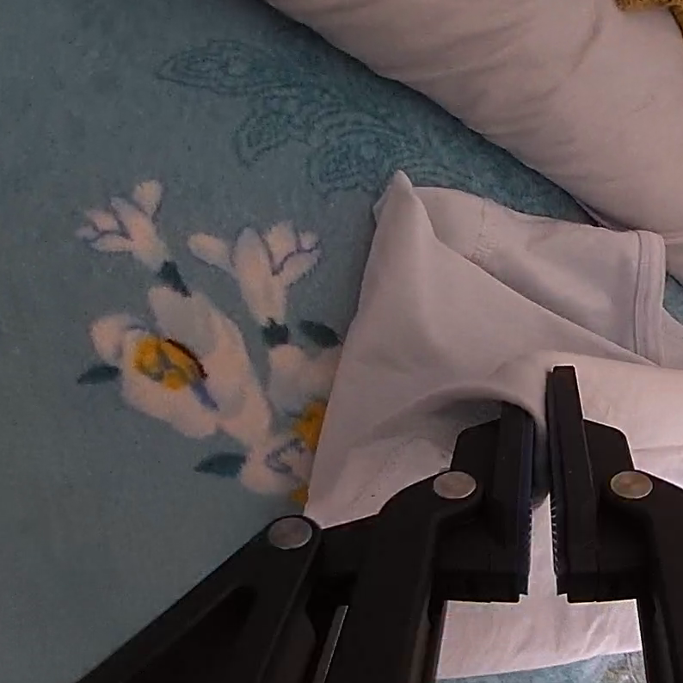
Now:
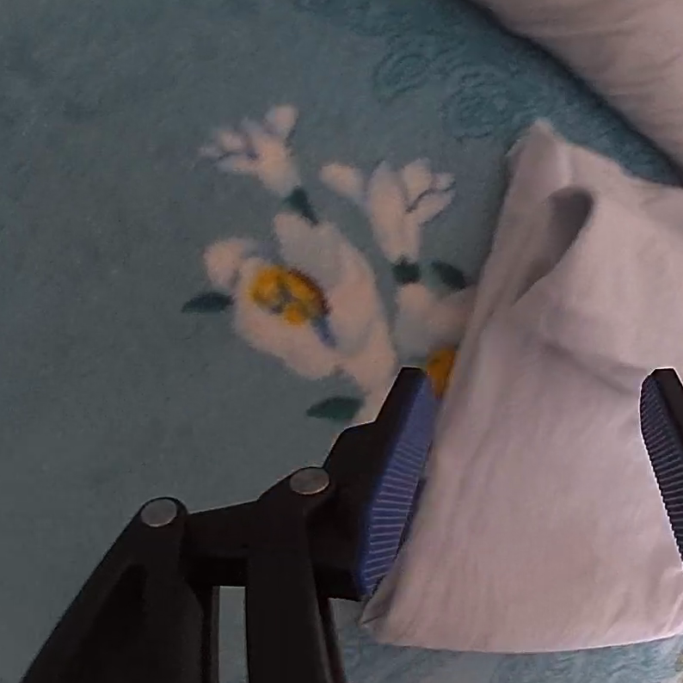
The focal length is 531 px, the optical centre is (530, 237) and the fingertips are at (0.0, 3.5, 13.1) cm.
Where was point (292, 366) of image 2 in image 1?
[178, 427]
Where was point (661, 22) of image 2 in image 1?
[536, 52]
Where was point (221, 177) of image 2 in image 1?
[98, 257]
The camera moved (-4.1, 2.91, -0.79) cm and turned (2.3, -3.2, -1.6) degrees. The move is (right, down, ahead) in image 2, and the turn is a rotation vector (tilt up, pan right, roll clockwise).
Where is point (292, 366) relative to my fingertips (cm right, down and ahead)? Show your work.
Same point in image 1: (178, 427)
Lens distortion: too large to triangulate
Depth by eye ≈ 16.8 cm
Right of the camera ≈ -8.3 cm
Down from the camera ≈ 4.5 cm
From the fingertips = (right, down, depth) - fingertips = (-8.3, 4.5, 16.8) - (0.0, 3.5, 13.1) = (-8.3, 1.0, 3.7) cm
Between the fingers? no
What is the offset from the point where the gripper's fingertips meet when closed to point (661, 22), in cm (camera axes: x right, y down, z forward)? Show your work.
Same point in image 1: (536, 52)
Lens distortion: too large to triangulate
Depth by eye ≈ 20.7 cm
Right of the camera ≈ 5.5 cm
Down from the camera ≈ -9.1 cm
From the fingertips = (right, down, depth) - fingertips = (5.5, -9.1, 20.7) - (0.0, 3.5, 13.1) = (5.5, -12.6, 7.6) cm
Between the fingers? no
